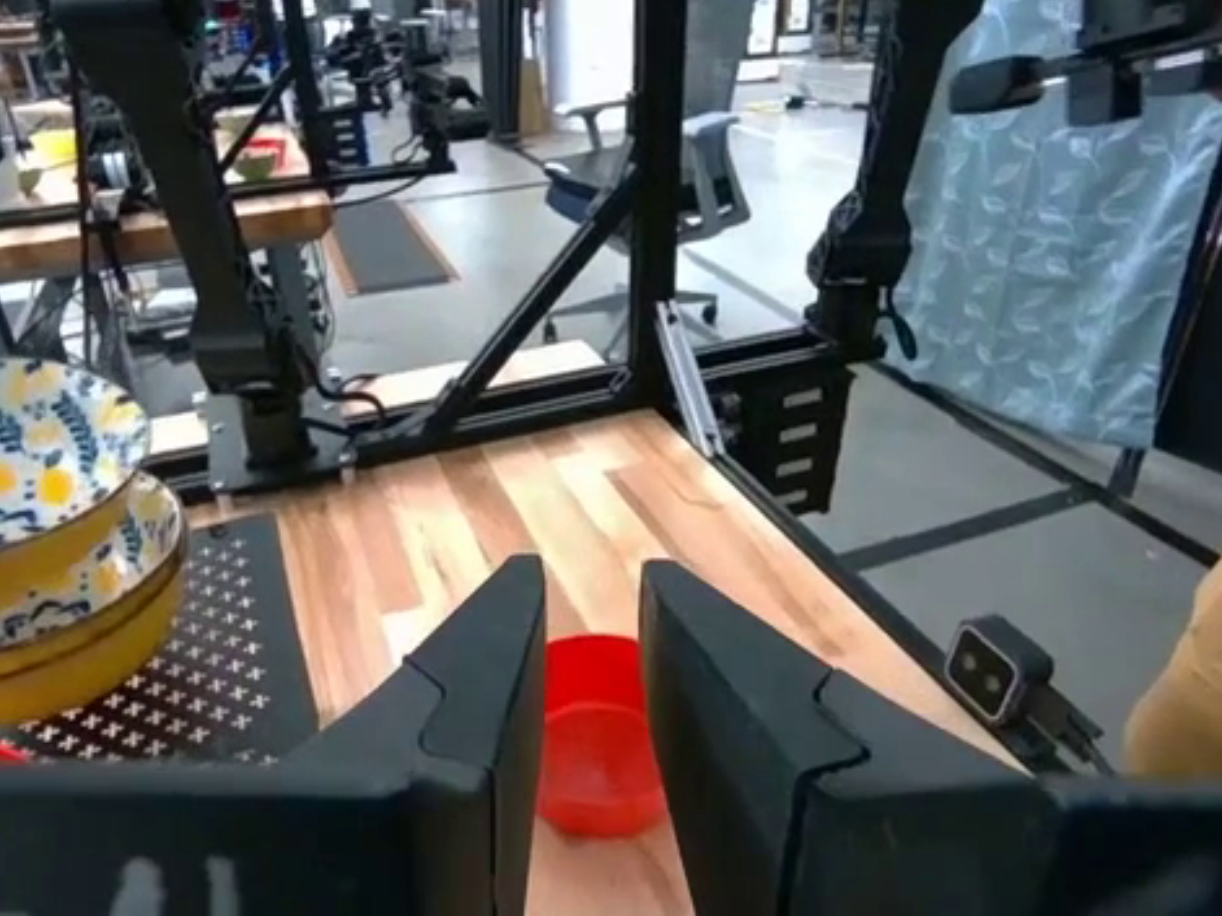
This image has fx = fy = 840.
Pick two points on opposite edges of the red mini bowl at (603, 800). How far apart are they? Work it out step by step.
Actual size ~ 11.8 cm
Edge pixels: (601, 637), (601, 836)
Size in pixels = 836 - 637 = 199 px
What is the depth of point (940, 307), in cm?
248.7
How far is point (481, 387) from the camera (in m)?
0.80
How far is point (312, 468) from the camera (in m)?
0.75
